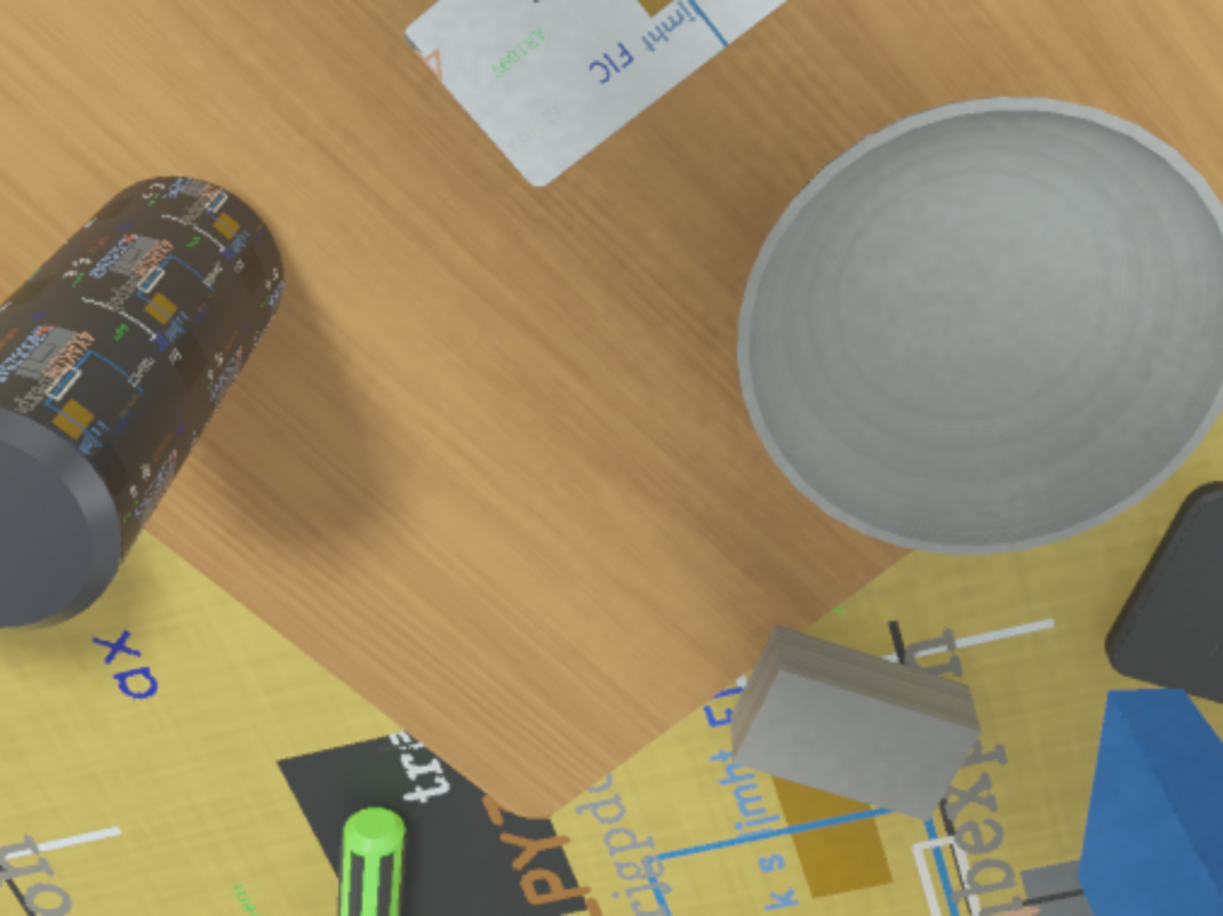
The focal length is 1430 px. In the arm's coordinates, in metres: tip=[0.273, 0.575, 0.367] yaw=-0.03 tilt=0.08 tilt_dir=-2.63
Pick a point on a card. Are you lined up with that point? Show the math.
Card: at (600, 6)
Going straight down, the gripper lands at: (614, 20)
Offset right in the image ≈ -0.004 m
Offset up in the image ≈ 0.003 m
Image right, in the arm's axes = (cos(yaw), sin(yaw)) = (cos(-0.03), sin(-0.03)) = (1.000, -0.030)
Image up, in the arm's axes = (-sin(yaw), cos(yaw)) = (0.030, 1.000)
Move = offset right * image right + offset up * image up = -0.004 * (1.000, -0.030) + 0.003 * (0.030, 1.000) = (-0.004, 0.003) m
Goal = tip + move = (0.273, 0.575) + (-0.004, 0.003) = (0.269, 0.578) m
Length of the move = sqrt((-0.004)^2 + 0.003^2) = 0.005 m
Lined up (within 0.02 m)? 0.005 < 0.02, so yes
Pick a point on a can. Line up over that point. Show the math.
Can: at (66, 412)
Going straight down, the gripper lands at: (614, 20)
Offset right in the image ≈ -0.100 m
Offset up in the image ≈ -0.049 m
Image right, in the arm's axes = (cos(yaw), sin(yaw)) = (cos(-0.03), sin(-0.03)) = (1.000, -0.030)
Image up, in the arm's axes = (-sin(yaw), cos(yaw)) = (0.030, 1.000)
Move = offset right * image right + offset up * image up = -0.100 * (1.000, -0.030) + (-0.049) * (0.030, 1.000) = (-0.101, -0.046) m
Goal = tip + move = (0.273, 0.575) + (-0.101, -0.046) = (0.172, 0.529) m
Length of the move = sqrt((-0.101)^2 + (-0.046)^2) = 0.111 m
Lined up to begin with (within 0.02 m)? 0.111 >= 0.02, so no
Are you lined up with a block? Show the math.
Block: at (854, 723)
Going straight down, the gripper lands at: (614, 20)
Offset right in the image ≈ 0.074 m
Offset up in the image ≈ -0.208 m
Image right, in the arm's axes = (cos(yaw), sin(yaw)) = (cos(-0.03), sin(-0.03)) = (1.000, -0.030)
Image up, in the arm's axes = (-sin(yaw), cos(yaw)) = (0.030, 1.000)
Move = offset right * image right + offset up * image up = 0.074 * (1.000, -0.030) + (-0.208) * (0.030, 1.000) = (0.068, -0.210) m
Goal = tip + move = (0.273, 0.575) + (0.068, -0.210) = (0.341, 0.365) m
Length of the move = sqrt(0.068^2 + (-0.210)^2) = 0.221 m
Lined up (within 0.02 m)? 0.221 >= 0.02, so no
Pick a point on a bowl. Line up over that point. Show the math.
Bowl: at (992, 325)
Going straight down, the gripper lands at: (614, 20)
Offset right in the image ≈ 0.105 m
Offset up in the image ≈ -0.082 m
Image right, in the arm's axes = (cos(yaw), sin(yaw)) = (cos(-0.03), sin(-0.03)) = (1.000, -0.030)
Image up, in the arm's axes = (-sin(yaw), cos(yaw)) = (0.030, 1.000)
Move = offset right * image right + offset up * image up = 0.105 * (1.000, -0.030) + (-0.082) * (0.030, 1.000) = (0.103, -0.085) m
Goal = tip + move = (0.273, 0.575) + (0.103, -0.085) = (0.376, 0.490) m
Length of the move = sqrt(0.103^2 + (-0.085)^2) = 0.134 m
Lined up to begin with (within 0.02 m)? 0.134 >= 0.02, so no
